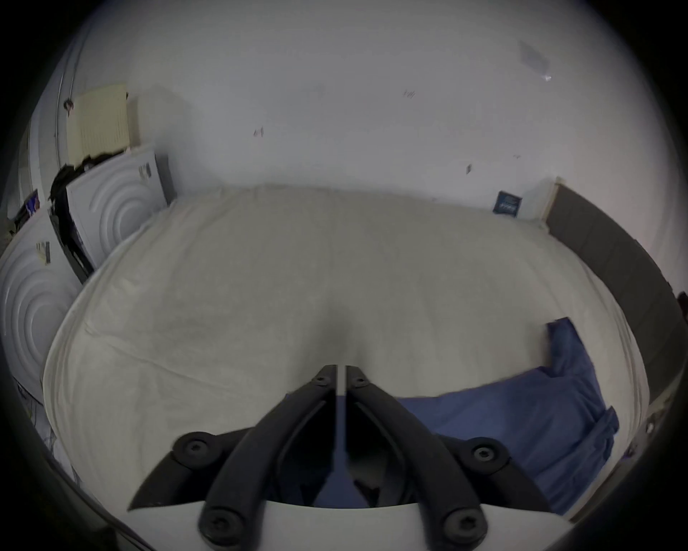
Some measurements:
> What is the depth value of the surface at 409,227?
~55.4 centimetres
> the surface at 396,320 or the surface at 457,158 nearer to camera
the surface at 396,320
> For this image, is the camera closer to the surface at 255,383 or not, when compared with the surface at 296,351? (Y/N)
Y
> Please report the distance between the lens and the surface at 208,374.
~21.6 centimetres
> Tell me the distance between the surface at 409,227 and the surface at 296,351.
~45.5 centimetres
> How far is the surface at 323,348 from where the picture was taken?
~26.6 centimetres
